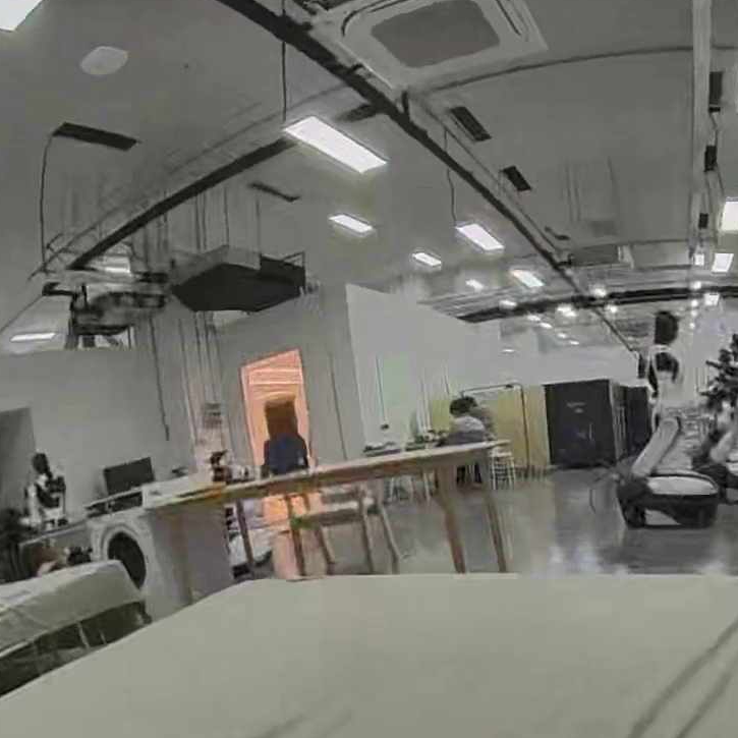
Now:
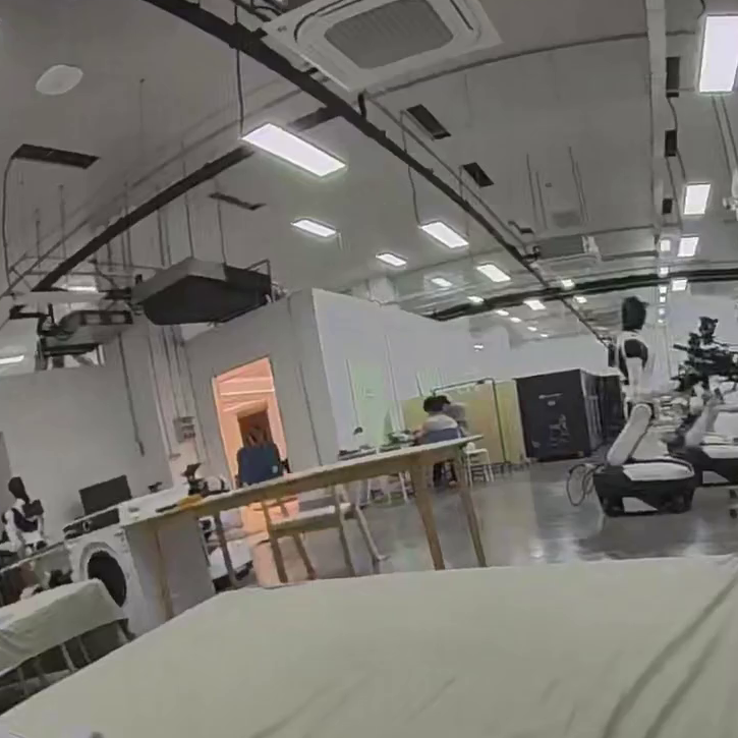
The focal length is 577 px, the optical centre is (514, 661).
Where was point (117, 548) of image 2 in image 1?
[138, 530]
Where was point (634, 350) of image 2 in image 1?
[665, 363]
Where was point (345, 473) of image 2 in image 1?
[369, 470]
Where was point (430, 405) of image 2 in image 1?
[456, 406]
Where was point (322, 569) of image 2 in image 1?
[342, 563]
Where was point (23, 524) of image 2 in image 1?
[46, 500]
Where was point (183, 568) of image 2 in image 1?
[204, 554]
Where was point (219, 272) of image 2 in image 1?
[253, 261]
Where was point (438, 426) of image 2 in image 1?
[464, 427]
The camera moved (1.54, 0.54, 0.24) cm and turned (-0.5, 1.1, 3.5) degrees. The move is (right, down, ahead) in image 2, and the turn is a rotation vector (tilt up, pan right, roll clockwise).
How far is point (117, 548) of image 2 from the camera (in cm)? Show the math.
Same point in image 1: (138, 530)
Lens distortion: too large to triangulate
Depth by eye ≈ 254.0 cm
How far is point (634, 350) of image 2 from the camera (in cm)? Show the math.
Same point in image 1: (665, 363)
Lens distortion: too large to triangulate
Depth by eye ≈ 344.7 cm
